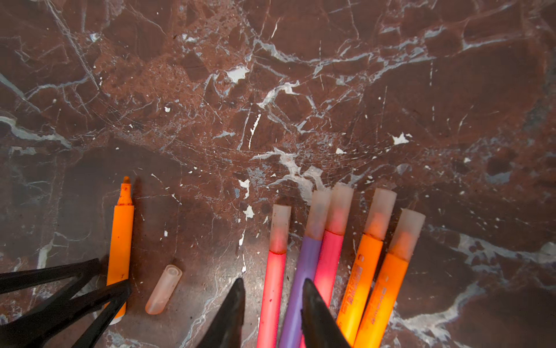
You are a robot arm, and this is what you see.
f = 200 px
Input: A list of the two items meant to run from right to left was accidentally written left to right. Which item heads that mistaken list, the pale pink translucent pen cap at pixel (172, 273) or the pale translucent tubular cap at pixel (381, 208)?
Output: the pale pink translucent pen cap
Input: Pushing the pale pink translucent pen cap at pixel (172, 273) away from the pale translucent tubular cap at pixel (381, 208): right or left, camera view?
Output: left
